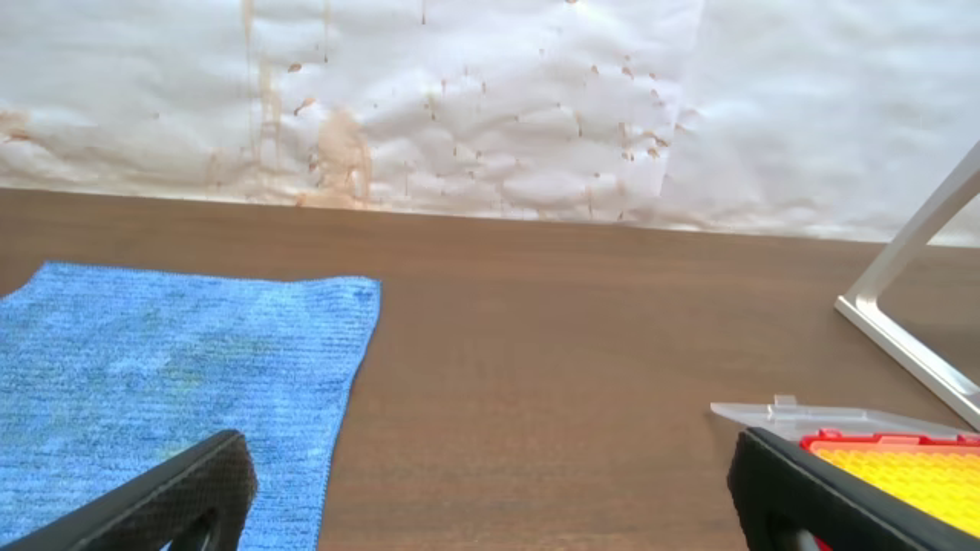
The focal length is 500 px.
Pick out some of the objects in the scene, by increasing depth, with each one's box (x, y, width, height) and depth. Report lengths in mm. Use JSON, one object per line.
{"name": "red and yellow box", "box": [801, 430, 179, 107], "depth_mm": 257}
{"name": "blue cloth", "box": [0, 263, 380, 288], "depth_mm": 331}
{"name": "white metal stand", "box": [836, 142, 144, 288], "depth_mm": 476}

